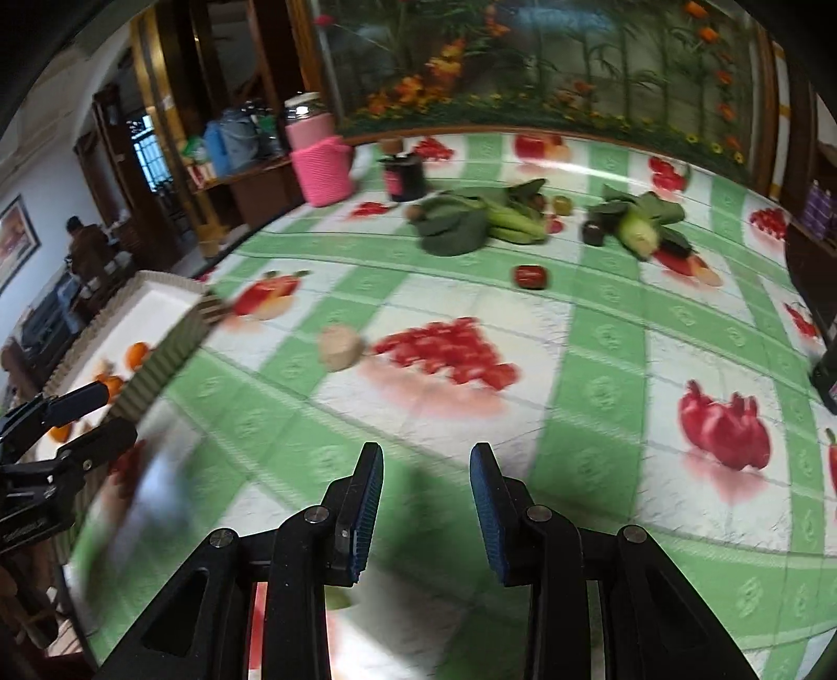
<question>Work out how far the dark jar near (404, 178) is from the camera's viewpoint. Measure in cm.</question>
<answer>36.6 centimeters, roughly.</answer>
<question>how far is the pale fruit near (341, 348) from the small red fruit near (531, 276) in real life
Measure in cm.</question>
<answer>14.5 centimeters or so.</answer>
<question>What's the range from the camera to the small red fruit near (531, 276)? Measure in cm.</question>
<answer>Estimated at 22.2 centimeters.</answer>
<question>For a two-finger grasp, how wide is the pale fruit near (341, 348)? Measure in cm.</question>
<answer>3.0 centimeters or so.</answer>
<question>What's the camera's distance to the pink-sleeved jar near (319, 157)? Measure in cm.</question>
<answer>Maybe 37.2 centimeters.</answer>
<question>Please compute the straight-line distance between the dark jar near (404, 178) and the pink-sleeved jar near (319, 157). Measure in cm.</question>
<answer>Best guess: 13.6 centimeters.</answer>
